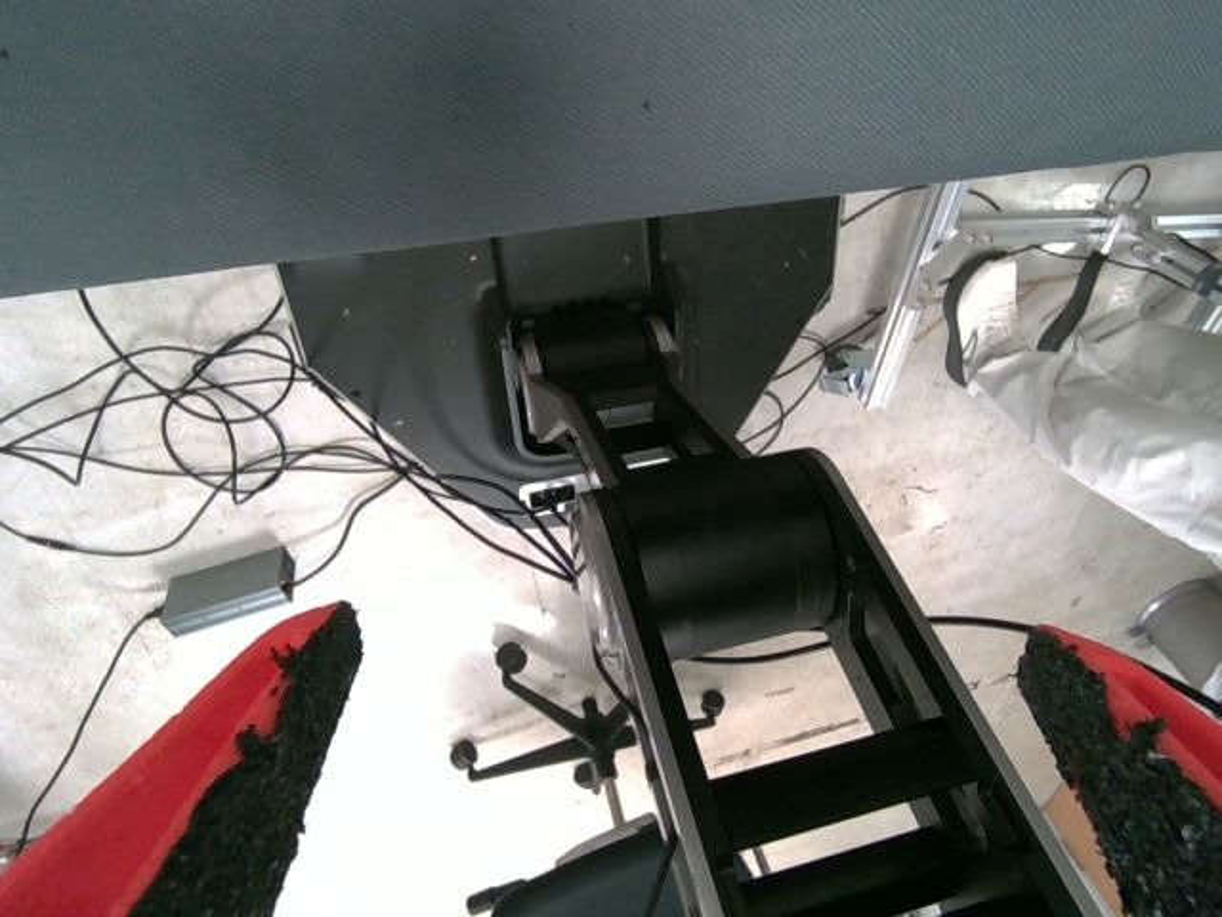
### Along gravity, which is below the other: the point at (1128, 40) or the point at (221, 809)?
Of the point at (1128, 40) and the point at (221, 809), the point at (1128, 40) is lower.

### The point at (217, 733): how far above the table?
Relative to the table, the height of the point at (217, 733) is 10.5cm.

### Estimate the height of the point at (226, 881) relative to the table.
Measured up from the table, the point at (226, 881) is at 11.5cm.

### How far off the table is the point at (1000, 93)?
Measured up from the table, the point at (1000, 93) is at 0.0cm.

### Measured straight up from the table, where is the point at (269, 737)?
The point at (269, 737) is 10.4cm above the table.

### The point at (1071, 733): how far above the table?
Measured up from the table, the point at (1071, 733) is at 12.0cm.

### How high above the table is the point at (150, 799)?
Relative to the table, the height of the point at (150, 799) is 11.2cm.

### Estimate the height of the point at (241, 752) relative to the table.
Measured up from the table, the point at (241, 752) is at 10.7cm.

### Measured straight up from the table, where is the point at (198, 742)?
The point at (198, 742) is 10.6cm above the table.

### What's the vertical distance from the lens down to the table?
The camera is 15.3cm above the table.

